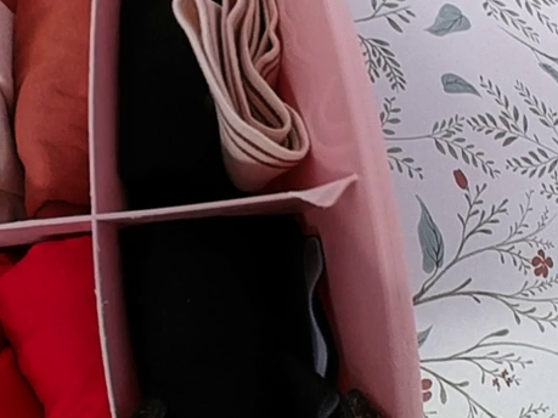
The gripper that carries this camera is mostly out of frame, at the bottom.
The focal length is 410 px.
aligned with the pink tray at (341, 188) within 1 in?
nope

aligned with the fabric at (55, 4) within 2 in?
nope

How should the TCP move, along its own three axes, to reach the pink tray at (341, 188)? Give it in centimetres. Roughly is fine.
right by 2 cm, up by 5 cm, forward by 2 cm

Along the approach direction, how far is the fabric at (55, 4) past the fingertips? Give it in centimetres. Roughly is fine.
8 cm

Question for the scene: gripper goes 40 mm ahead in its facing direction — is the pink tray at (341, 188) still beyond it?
nope

